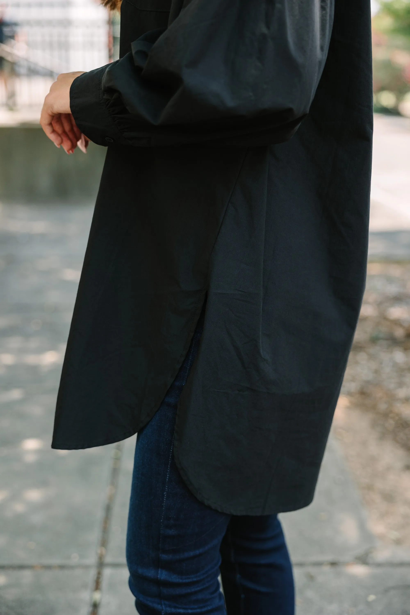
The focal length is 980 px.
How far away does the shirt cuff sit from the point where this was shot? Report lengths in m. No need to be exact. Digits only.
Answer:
1.4
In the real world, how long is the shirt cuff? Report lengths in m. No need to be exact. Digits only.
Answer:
0.1
